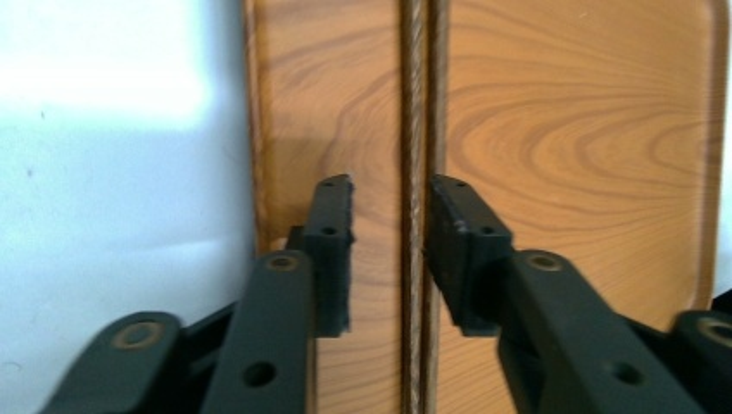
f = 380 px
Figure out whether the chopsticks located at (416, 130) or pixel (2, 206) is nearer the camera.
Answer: pixel (2, 206)
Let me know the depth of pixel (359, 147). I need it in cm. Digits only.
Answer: 12.4
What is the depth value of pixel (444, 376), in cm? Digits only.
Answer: 15.5
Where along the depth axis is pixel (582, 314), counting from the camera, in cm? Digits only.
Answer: 6.1
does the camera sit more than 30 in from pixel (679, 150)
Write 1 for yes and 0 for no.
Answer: 0
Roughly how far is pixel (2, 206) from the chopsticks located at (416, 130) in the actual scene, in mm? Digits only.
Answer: 114
